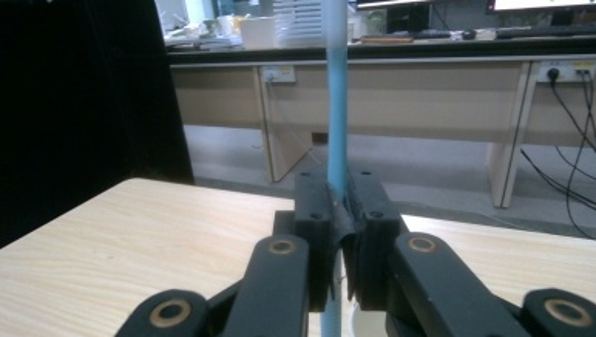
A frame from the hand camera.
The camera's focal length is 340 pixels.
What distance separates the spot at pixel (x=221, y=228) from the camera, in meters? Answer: Approx. 0.502 m.
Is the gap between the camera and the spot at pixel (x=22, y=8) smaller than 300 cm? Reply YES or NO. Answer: YES.
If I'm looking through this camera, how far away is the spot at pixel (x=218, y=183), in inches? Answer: Approx. 81.4 in.
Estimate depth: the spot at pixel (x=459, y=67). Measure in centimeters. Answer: Approx. 136.1 cm.
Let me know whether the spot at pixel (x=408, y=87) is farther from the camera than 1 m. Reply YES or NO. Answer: YES.
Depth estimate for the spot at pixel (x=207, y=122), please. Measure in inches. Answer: Approx. 77.8 in.
